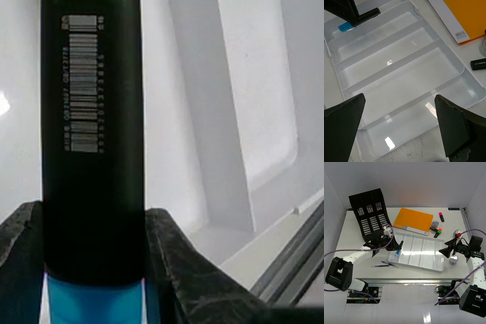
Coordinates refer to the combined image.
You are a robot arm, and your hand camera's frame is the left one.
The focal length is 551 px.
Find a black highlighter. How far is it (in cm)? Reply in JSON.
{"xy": [91, 154], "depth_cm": 13.4}
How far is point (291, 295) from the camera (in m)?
0.394
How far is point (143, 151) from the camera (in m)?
0.141
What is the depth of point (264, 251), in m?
0.374
